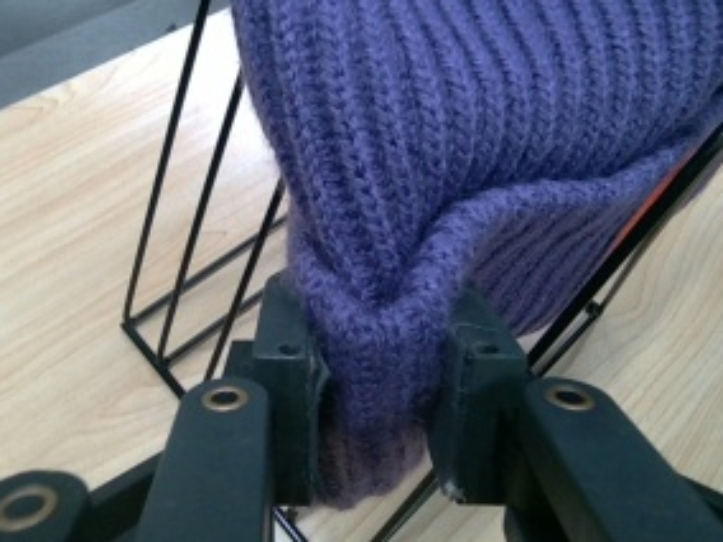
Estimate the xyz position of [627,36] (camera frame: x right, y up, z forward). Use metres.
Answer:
(0.039, 0.034, 0.085)

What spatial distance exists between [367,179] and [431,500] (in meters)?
0.194

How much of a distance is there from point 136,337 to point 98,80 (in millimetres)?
219

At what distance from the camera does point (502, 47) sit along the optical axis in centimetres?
8.1

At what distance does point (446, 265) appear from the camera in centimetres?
8.4

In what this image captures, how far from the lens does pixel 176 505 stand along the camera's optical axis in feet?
0.170

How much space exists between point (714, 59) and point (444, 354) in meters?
0.060

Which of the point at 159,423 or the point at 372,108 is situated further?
the point at 159,423

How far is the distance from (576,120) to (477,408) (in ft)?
0.149

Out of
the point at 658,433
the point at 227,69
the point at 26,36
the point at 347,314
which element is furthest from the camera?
the point at 26,36

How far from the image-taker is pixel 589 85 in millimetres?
85

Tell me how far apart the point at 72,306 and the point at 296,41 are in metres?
0.249

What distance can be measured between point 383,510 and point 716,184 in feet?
0.972

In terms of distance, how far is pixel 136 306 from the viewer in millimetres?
274

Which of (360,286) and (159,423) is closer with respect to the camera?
(360,286)

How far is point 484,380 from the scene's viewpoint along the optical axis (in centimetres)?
7.5

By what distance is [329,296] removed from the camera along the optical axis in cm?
8.4

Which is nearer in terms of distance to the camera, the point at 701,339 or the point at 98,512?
the point at 98,512

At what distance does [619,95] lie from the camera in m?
0.087

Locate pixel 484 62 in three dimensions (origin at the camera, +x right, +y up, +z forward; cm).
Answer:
(1.7, 2.9, 8.0)

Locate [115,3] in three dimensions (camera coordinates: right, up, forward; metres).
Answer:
(-0.667, 0.727, 1.439)

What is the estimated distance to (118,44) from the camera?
1338 mm

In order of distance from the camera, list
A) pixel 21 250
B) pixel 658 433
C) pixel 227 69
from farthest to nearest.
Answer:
pixel 227 69
pixel 21 250
pixel 658 433
